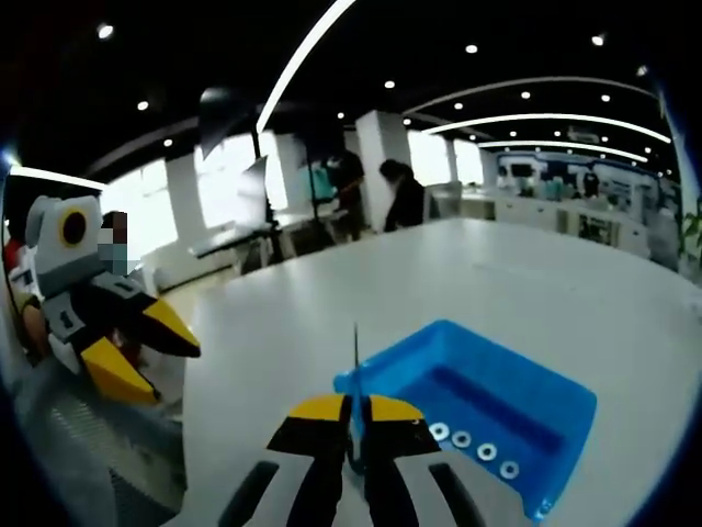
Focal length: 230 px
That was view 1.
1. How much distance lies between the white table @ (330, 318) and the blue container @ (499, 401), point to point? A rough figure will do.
260 millimeters
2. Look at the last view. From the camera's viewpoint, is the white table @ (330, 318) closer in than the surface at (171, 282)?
Yes
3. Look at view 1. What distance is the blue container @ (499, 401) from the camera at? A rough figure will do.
153 millimeters
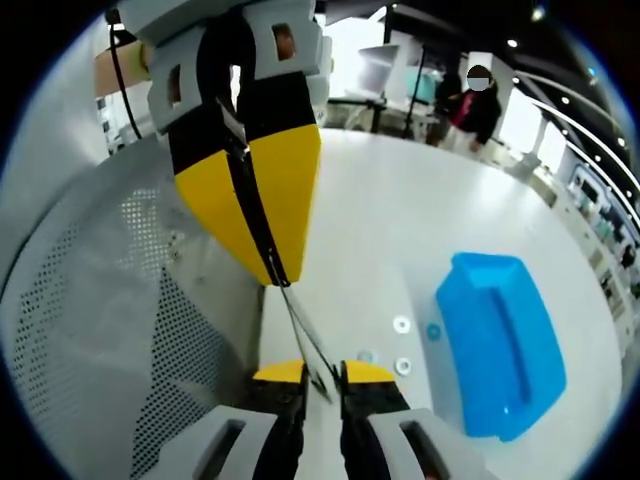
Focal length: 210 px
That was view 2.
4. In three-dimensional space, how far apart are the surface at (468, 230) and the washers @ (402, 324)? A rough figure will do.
225 millimeters
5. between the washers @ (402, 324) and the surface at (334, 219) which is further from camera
The surface at (334, 219)
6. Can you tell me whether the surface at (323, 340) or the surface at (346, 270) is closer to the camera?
The surface at (323, 340)
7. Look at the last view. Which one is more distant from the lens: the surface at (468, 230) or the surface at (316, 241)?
The surface at (468, 230)
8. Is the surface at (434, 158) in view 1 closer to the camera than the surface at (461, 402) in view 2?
No
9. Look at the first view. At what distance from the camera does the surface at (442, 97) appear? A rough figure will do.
2652 millimeters
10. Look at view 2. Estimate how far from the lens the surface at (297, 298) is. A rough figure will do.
185 millimeters
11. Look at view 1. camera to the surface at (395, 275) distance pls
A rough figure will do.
482 millimeters
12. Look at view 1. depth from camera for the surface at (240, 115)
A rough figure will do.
550 millimeters
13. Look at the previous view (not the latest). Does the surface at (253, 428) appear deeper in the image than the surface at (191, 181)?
No
